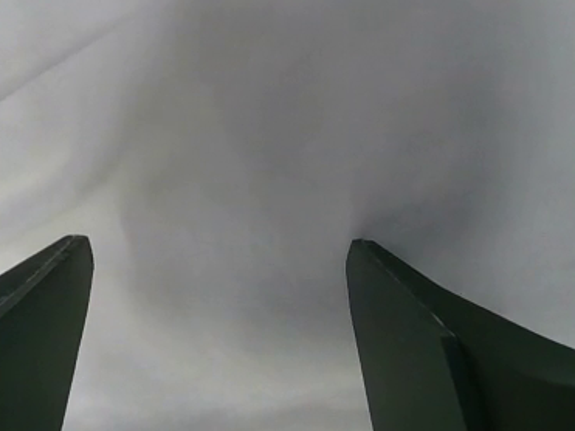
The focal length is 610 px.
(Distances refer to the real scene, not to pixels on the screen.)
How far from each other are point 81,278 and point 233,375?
6.1cm

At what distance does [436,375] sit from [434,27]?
75 mm

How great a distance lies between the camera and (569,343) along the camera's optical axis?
14.9 centimetres

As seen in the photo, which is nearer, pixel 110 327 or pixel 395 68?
pixel 395 68

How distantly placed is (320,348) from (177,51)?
0.088 m

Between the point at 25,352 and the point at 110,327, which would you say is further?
the point at 110,327

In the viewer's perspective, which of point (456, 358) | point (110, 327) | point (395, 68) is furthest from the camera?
point (110, 327)

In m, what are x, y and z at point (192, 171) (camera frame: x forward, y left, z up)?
(0.159, 0.025, 0.012)

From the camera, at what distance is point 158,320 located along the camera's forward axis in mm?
179

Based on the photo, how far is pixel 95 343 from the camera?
187 millimetres

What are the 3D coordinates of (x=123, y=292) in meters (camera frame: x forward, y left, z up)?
(0.178, 0.049, -0.023)

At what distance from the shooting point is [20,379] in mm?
99

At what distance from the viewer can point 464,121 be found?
137 mm

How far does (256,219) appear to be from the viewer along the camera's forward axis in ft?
0.524

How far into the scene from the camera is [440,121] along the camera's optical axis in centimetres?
13.9

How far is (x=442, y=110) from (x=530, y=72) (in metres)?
0.019

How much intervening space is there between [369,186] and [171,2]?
0.066 metres

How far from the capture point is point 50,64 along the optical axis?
0.530 feet

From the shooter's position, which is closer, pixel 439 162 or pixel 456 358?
pixel 456 358

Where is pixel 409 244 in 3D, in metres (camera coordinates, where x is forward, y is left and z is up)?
(0.152, -0.029, -0.007)

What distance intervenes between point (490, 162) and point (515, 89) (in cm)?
1.7

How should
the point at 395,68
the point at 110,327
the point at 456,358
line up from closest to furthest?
the point at 456,358
the point at 395,68
the point at 110,327

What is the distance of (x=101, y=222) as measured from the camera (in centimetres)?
17.3
